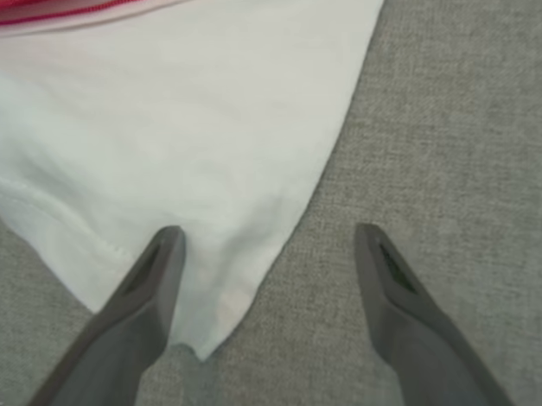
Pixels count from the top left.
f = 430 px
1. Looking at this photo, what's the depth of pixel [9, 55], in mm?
117 millimetres
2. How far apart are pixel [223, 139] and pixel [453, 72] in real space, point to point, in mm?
64 millimetres
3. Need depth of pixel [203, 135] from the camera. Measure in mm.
109 millimetres
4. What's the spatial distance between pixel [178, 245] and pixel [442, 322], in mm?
57 millimetres
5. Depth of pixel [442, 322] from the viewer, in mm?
80 millimetres
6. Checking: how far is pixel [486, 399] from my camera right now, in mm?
66 millimetres
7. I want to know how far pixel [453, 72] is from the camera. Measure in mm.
115 millimetres
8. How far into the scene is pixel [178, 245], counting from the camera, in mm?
96 millimetres
